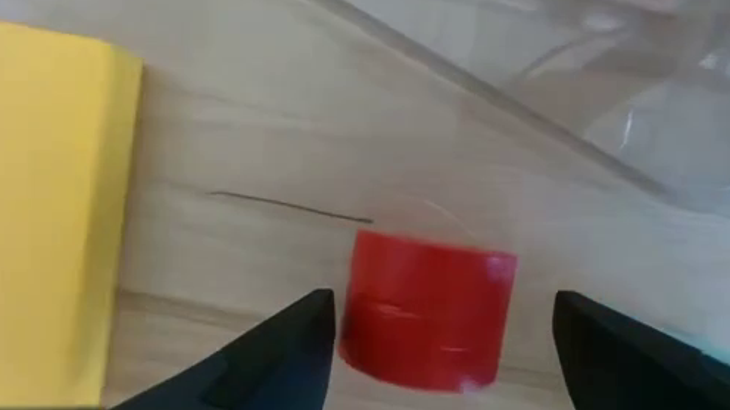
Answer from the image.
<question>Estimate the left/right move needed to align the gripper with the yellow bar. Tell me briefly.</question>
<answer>8.2 centimetres left, approximately.</answer>
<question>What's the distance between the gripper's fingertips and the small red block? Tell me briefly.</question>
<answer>My estimate: 1.6 centimetres.</answer>
